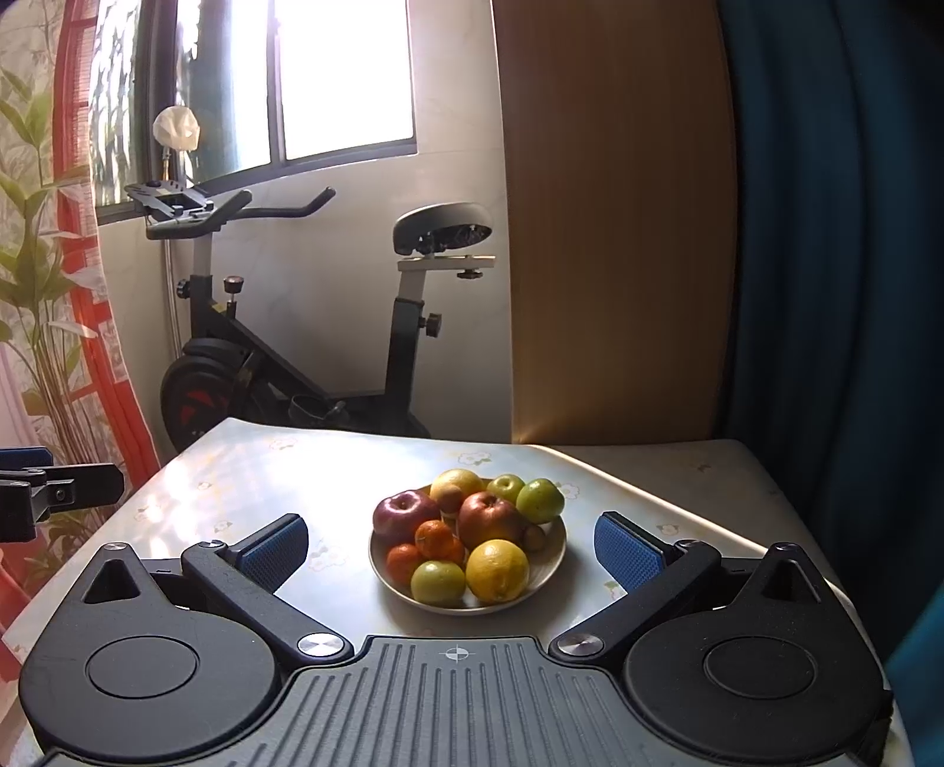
Of the exercise bike near <228, 371> and the plate, which sits deeper in the scene?
exercise bike
How far apart are the lemon near <496, 568> and the plate near <542, 563> in real space, point to point (cm)? Digits only.
7.9
For my lab report, what is the width of the lemon near <496, 568> (cm)? Digits only.
5.3
